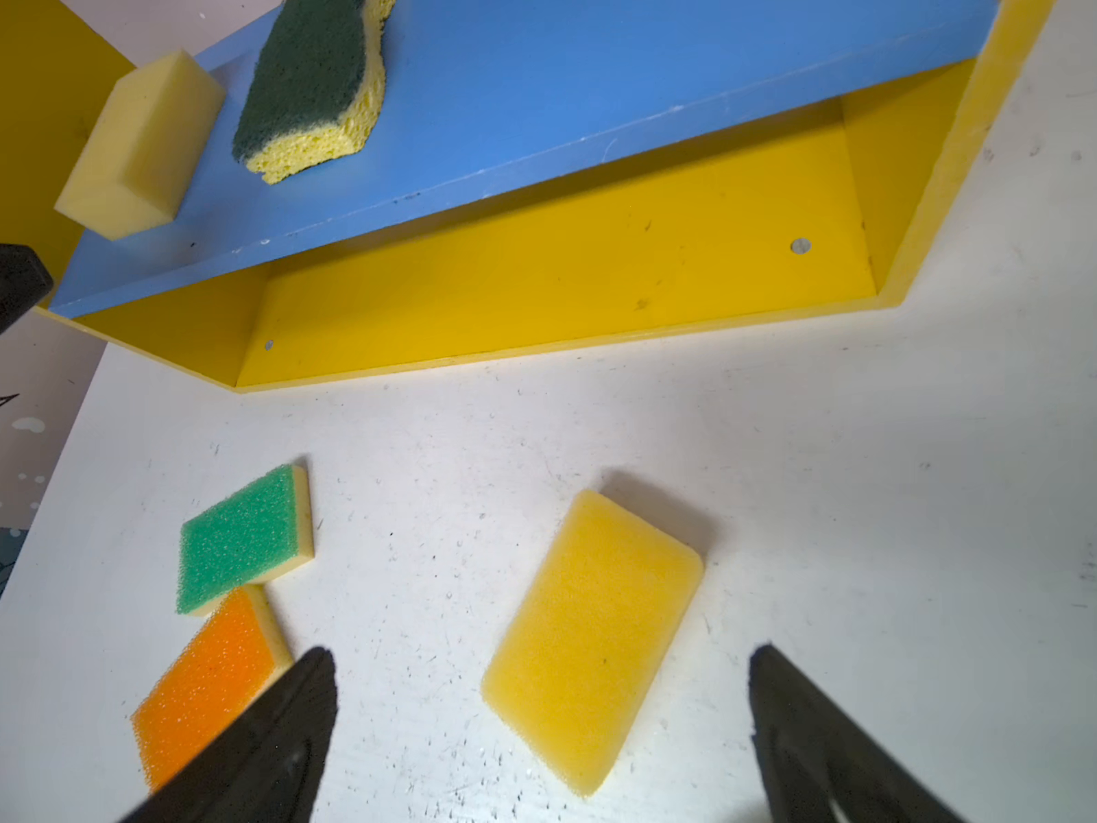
In terms of width, is the yellow block at (578, 658) larger than 200 mm? True or false?
Answer: False
Suppose the green-topped yellow foam sponge at (245, 541) doesn't move. Would the yellow block at (578, 658) have to travel farther from the camera or closer to the camera to reach it?
Answer: farther
Which direction, right or left, would a robot push the green-topped yellow foam sponge at (245, 541) to get it to the yellow block at (578, 658)?
Answer: right
